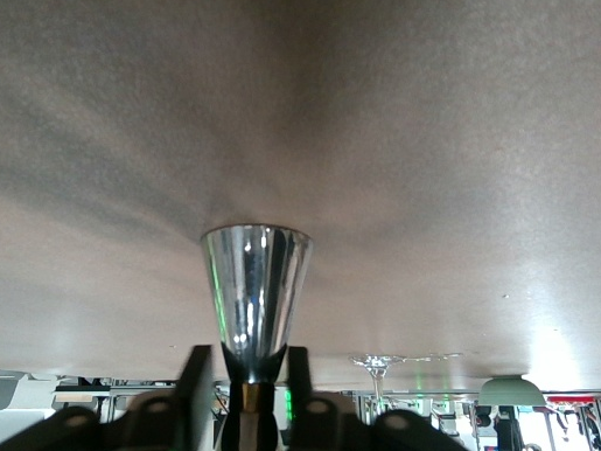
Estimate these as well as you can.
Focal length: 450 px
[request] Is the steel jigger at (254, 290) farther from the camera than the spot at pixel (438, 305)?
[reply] No.
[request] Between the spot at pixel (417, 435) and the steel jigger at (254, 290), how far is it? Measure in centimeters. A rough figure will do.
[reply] 6 cm.
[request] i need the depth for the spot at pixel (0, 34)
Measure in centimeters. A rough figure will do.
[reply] 7 cm.
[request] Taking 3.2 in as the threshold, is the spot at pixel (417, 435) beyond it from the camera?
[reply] Yes.
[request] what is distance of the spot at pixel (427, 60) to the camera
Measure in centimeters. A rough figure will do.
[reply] 8 cm.
